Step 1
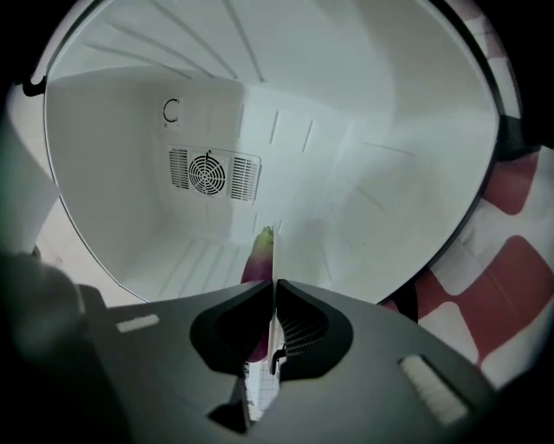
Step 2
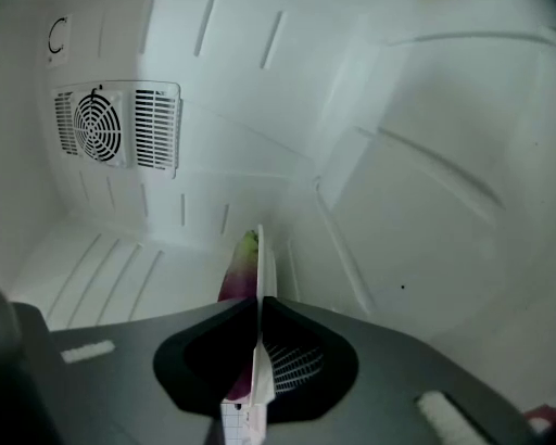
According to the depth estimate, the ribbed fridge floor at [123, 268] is 18.3 cm from the camera.
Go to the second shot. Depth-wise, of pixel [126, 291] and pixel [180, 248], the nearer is pixel [126, 291].
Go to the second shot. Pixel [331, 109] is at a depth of 14.0 cm.
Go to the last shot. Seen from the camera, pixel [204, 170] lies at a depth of 17.8 cm.
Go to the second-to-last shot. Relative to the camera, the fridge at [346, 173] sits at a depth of 21.5 cm.
